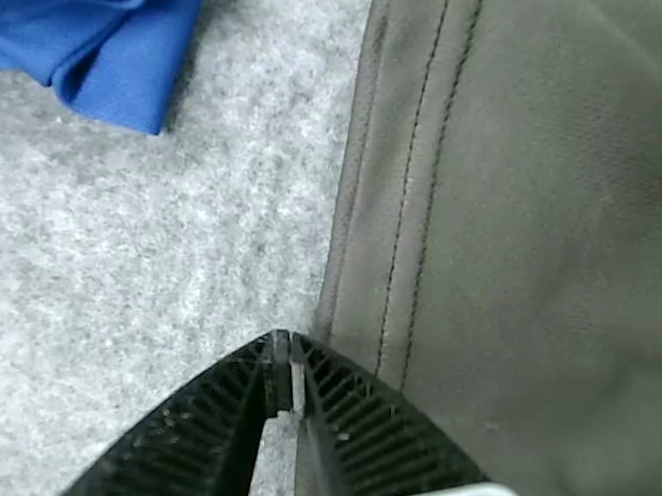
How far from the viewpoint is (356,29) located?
5.09 inches

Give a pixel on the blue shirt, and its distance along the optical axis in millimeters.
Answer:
(108,48), 120 millimeters

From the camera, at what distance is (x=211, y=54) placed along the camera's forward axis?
12.9cm

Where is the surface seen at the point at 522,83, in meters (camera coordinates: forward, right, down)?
(0.124, 0.042, -0.036)

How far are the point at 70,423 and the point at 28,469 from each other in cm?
1.5

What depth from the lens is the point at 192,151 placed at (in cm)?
12.9

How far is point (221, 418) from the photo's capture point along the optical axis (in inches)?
3.74

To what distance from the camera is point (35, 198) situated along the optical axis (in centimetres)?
12.9

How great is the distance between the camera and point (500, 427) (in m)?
0.124

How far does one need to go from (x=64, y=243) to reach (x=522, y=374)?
111 millimetres

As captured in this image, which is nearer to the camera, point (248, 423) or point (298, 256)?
point (248, 423)

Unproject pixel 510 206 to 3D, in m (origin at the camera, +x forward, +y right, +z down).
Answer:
(0.124, 0.040, -0.009)

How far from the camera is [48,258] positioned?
5.08 inches

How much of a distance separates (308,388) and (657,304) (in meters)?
0.080

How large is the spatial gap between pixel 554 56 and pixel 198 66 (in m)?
0.081

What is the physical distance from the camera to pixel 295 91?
5.09 inches

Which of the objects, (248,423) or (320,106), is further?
(320,106)
